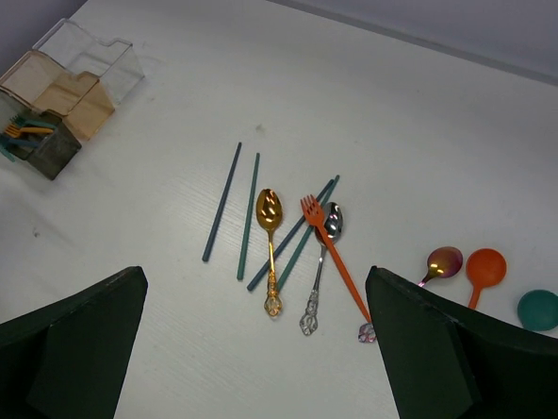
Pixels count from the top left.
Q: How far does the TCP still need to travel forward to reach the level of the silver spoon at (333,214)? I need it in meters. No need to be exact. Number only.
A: 0.23
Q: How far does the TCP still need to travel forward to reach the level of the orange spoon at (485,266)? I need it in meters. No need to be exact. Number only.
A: 0.16
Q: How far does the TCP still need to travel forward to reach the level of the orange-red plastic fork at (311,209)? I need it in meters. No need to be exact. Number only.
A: 0.24
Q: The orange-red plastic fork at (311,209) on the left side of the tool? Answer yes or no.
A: no
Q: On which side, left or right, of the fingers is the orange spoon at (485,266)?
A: right
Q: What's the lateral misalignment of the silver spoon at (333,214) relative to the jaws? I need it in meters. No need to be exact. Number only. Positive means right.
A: 0.10
